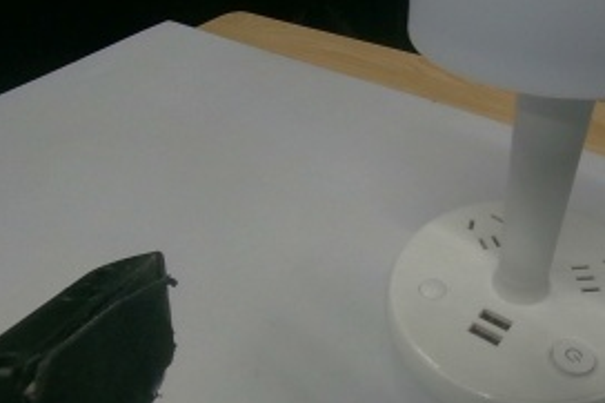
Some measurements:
Q: Work out how far the lamp is from the camera's viewpoint. Measure in inches. Tell me briefly.
A: The depth is 7.9 inches.
Q: Using depth, how far is the round button at [572, 355] from the lamp at [521, 286] in inches? Tell me briefly.
A: roughly 1.3 inches
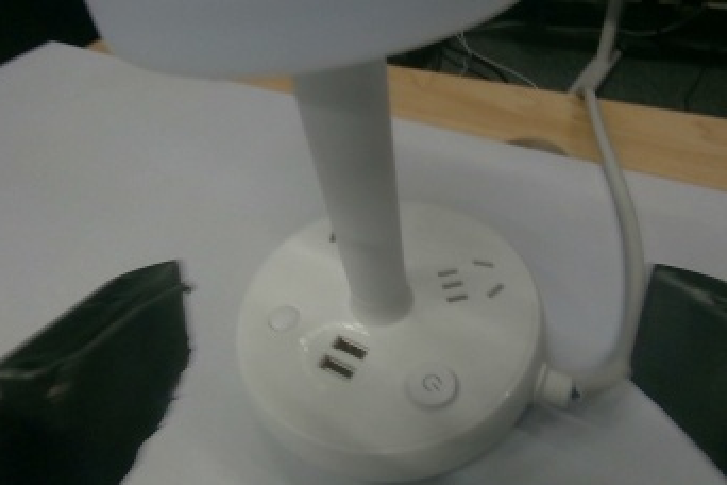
Q: Work out how far the round button at [432, 381] is from the camera's viewpoint. Measure in inches. Tell me briefly.
A: The depth is 6.0 inches.
Q: Using depth, how far is the lamp at [394, 366] from the round button at [432, 381] in inches? Tell me briefly.
A: roughly 0.6 inches
